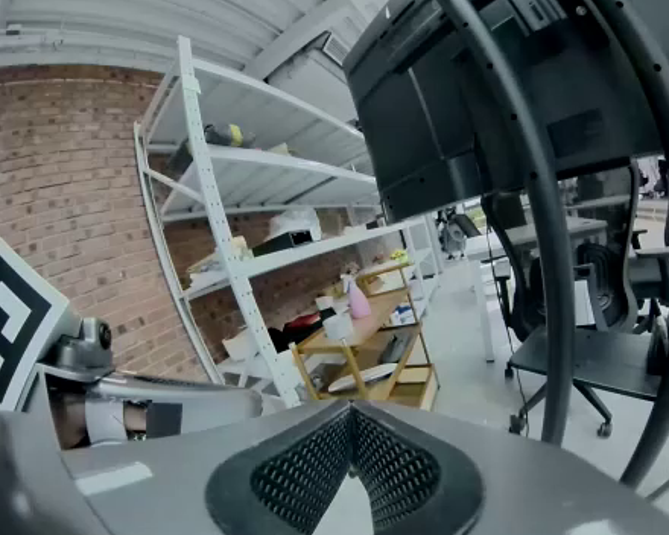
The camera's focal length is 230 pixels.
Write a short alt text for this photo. Robot's-eye view of a workshop-like room with white shelving, a wooden cart and office chairs.
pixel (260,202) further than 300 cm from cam no
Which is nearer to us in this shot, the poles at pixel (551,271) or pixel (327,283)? The poles at pixel (551,271) is closer to the camera.
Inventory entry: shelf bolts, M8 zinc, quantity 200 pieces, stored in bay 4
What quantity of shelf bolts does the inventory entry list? 200 pieces
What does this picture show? It shows a tilted, wide-angle view of a workspace with white metal shelves against a brick wall, a small wooden cart, a large dark screen-like panel and office chairs.
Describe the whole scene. A robot's grey and black parts fill the bottom of the view, with a black and white marker at the left edge. Behind them, tall white shelves stand along a brick wall, next to a wooden cart holding a pink bottle and other items. On the right are a large dark panel, curved dark poles, and black chairs near white desks.
